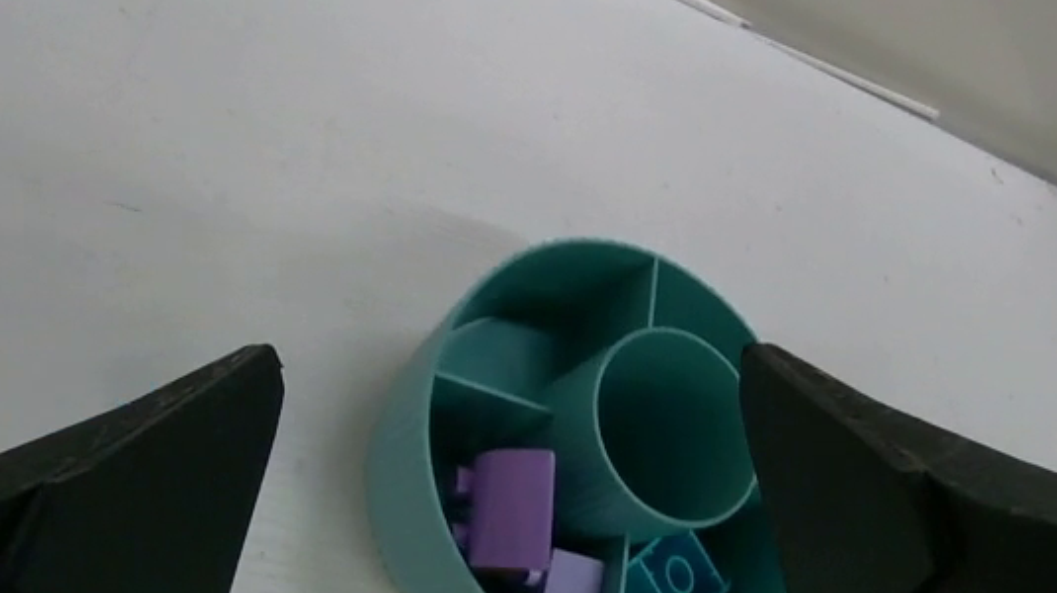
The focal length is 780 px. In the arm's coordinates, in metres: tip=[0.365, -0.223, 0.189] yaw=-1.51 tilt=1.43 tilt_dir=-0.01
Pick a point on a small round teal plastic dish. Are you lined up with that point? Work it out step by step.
Small round teal plastic dish: pixel (633, 386)
Spot straight below the gripper: (306, 535)
Error right in the picture ≈ 0.094 m
Error up in the picture ≈ 0.046 m
Picture right, in the arm's axes = (cos(yaw), sin(yaw)) = (cos(-1.51), sin(-1.51)) = (0.061, -0.998)
Picture up, in the arm's axes = (-sin(yaw), cos(yaw)) = (0.998, 0.061)
Move = error right × picture right + error up × picture up = 0.094 × (0.061, -0.998) + 0.046 × (0.998, 0.061) = (0.052, -0.091) m
New position = tip + move = (0.365, -0.223) + (0.052, -0.091) = (0.417, -0.314) m
Length of the move = √(0.052² + (-0.091)²) = 0.105 m
Lined up (within 0.02 m)? 0.105 ≥ 0.02, so no
